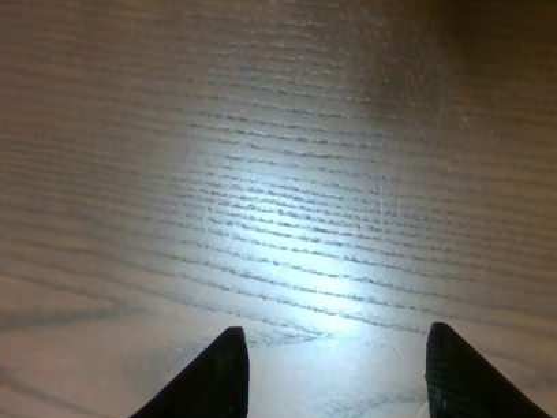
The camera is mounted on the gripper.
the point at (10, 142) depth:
189 millimeters.
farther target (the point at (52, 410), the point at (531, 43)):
The point at (52, 410).
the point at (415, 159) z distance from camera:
154 millimeters.
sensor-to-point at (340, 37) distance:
145 millimeters.
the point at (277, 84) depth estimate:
156 millimeters.
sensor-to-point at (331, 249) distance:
176 millimeters.
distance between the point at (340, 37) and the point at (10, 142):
138 millimeters.
